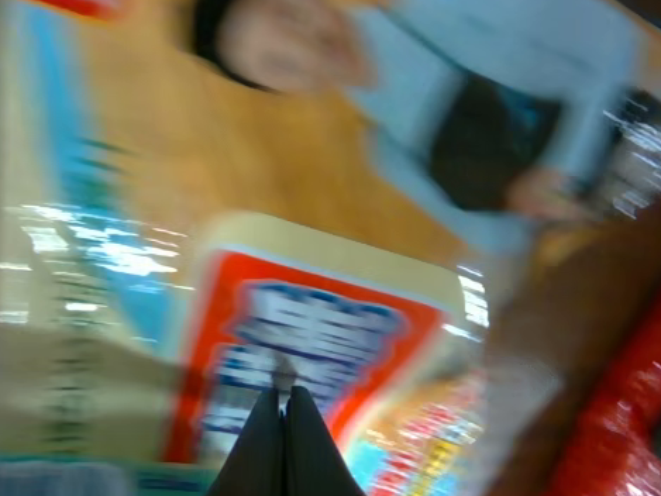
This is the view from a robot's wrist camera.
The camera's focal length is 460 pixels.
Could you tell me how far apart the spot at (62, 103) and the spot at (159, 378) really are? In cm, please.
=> About 7.0 centimeters.
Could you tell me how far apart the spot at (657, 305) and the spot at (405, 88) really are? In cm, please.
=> About 11.4 centimeters.
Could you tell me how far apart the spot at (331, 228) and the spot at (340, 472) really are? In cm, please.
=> About 6.4 centimeters.
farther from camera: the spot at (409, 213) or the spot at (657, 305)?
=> The spot at (657, 305).
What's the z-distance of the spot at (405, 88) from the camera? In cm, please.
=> About 10.8 centimeters.
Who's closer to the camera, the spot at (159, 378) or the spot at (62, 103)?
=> The spot at (62, 103).
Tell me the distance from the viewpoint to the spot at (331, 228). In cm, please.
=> About 11.5 centimeters.
